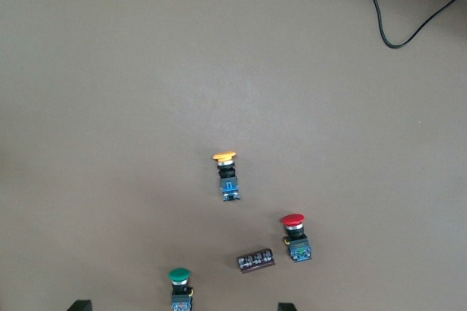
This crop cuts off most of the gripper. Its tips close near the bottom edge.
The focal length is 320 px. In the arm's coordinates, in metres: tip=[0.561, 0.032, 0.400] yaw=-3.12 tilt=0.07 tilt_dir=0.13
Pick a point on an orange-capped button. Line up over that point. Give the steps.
Orange-capped button: pixel (225, 177)
Where the gripper would land: (215, 201)
Offset right in the image ≈ 0.020 m
Offset up in the image ≈ 0.046 m
Image right, in the arm's axes = (cos(yaw), sin(yaw)) = (cos(-3.12), sin(-3.12)) = (-1.000, -0.022)
Image up, in the arm's axes = (-sin(yaw), cos(yaw)) = (0.022, -1.000)
Move = offset right * image right + offset up * image up = 0.020 * (-1.000, -0.022) + 0.046 * (0.022, -1.000) = (-0.019, -0.046) m
New position = tip + move = (0.561, 0.032) + (-0.019, -0.046) = (0.542, -0.014) m
Length of the move = sqrt((-0.019)^2 + (-0.046)^2) = 0.050 m
Lined up before the move (within 0.02 m)? 0.050 >= 0.02, so no
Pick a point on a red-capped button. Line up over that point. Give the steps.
Red-capped button: pixel (296, 238)
Where the gripper would land: (215, 201)
Offset right in the image ≈ 0.141 m
Offset up in the image ≈ -0.061 m
Image right, in the arm's axes = (cos(yaw), sin(yaw)) = (cos(-3.12), sin(-3.12)) = (-1.000, -0.022)
Image up, in the arm's axes = (-sin(yaw), cos(yaw)) = (0.022, -1.000)
Move = offset right * image right + offset up * image up = 0.141 * (-1.000, -0.022) + (-0.061) * (0.022, -1.000) = (-0.142, 0.058) m
New position = tip + move = (0.561, 0.032) + (-0.142, 0.058) = (0.419, 0.090) m
Length of the move = sqrt((-0.142)^2 + 0.058^2) = 0.153 m
Lined up before the move (within 0.02 m)? 0.153 >= 0.02, so no
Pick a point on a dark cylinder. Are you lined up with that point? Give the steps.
Dark cylinder: pixel (255, 261)
Where the gripper would land: (215, 201)
Offset right in the image ≈ 0.070 m
Offset up in the image ≈ -0.102 m
Image right, in the arm's axes = (cos(yaw), sin(yaw)) = (cos(-3.12), sin(-3.12)) = (-1.000, -0.022)
Image up, in the arm's axes = (-sin(yaw), cos(yaw)) = (0.022, -1.000)
Move = offset right * image right + offset up * image up = 0.070 * (-1.000, -0.022) + (-0.102) * (0.022, -1.000) = (-0.072, 0.100) m
New position = tip + move = (0.561, 0.032) + (-0.072, 0.100) = (0.489, 0.132) m
Length of the move = sqrt((-0.072)^2 + 0.100^2) = 0.123 m
Lined up (within 0.02 m)? 0.123 >= 0.02, so no
